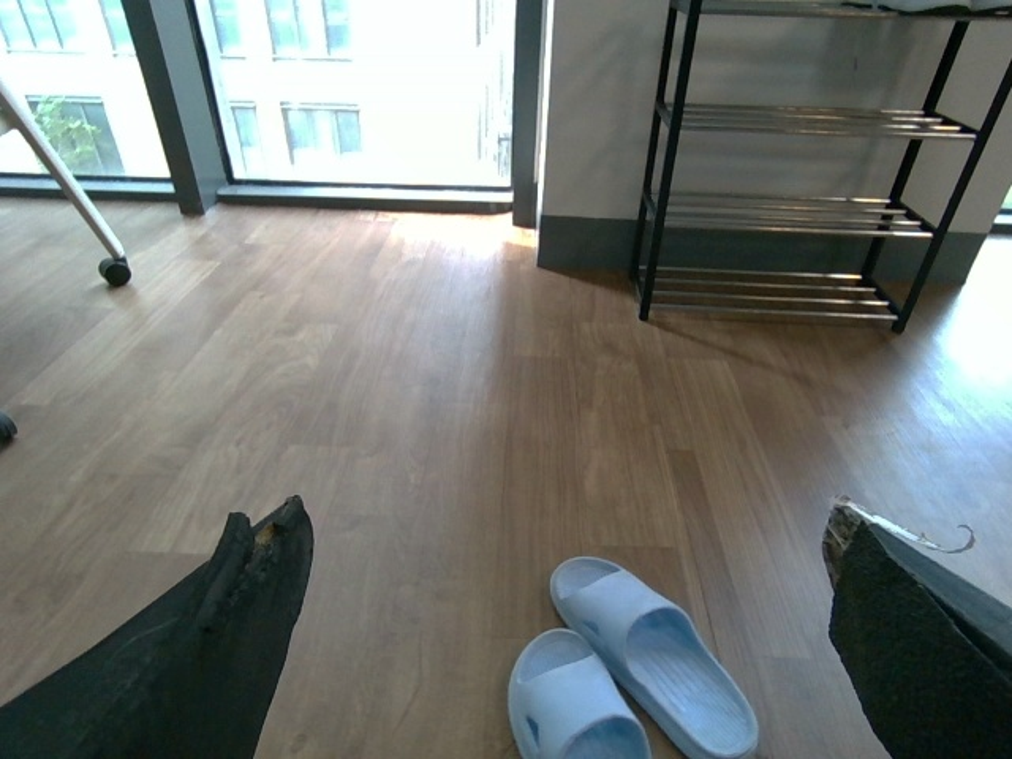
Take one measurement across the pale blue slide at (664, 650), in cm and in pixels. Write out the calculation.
Actual size ≈ 9.0 cm
Edge pixels: (625, 687), (691, 626)
Apparent size = √((691 - 625)² + (687 - 626)²) = 90 px
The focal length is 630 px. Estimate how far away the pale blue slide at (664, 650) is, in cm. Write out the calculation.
Distance from the camera = focal length × actual size / apparent size = 630 × 9.0 / 90 = 63.0 cm
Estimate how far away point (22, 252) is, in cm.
146.5
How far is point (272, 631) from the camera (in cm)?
8.6
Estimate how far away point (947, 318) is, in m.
1.273
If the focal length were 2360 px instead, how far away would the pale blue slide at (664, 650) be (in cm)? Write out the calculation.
Distance from the camera = focal length × actual size / apparent size = 2360 × 9.0 / 90 = 236.0 cm
